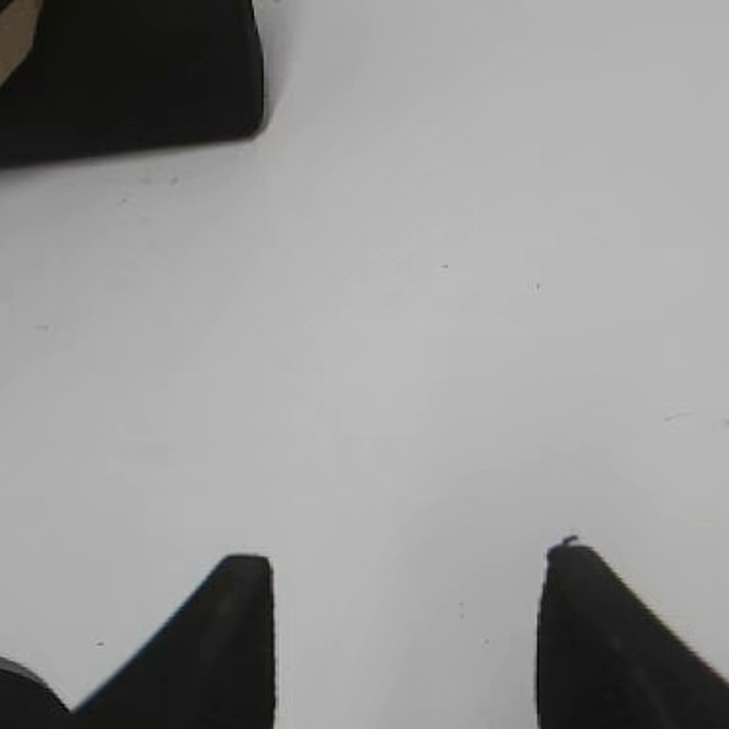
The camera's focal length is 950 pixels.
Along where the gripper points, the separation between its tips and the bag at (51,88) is 14.3 inches.
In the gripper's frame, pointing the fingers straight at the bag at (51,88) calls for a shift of 6.2 inches to the left and 1.4 inches up.
